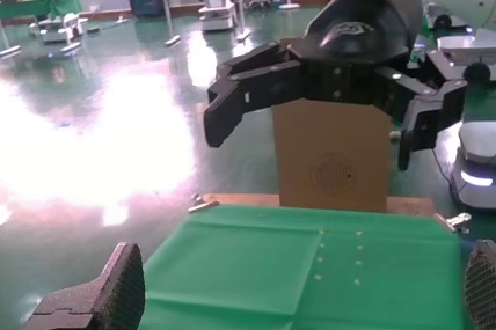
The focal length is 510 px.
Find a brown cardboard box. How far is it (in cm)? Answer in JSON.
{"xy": [329, 133], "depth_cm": 188.9}
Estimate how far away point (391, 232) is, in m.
1.095
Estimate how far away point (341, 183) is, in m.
2.002
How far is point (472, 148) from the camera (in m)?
2.453
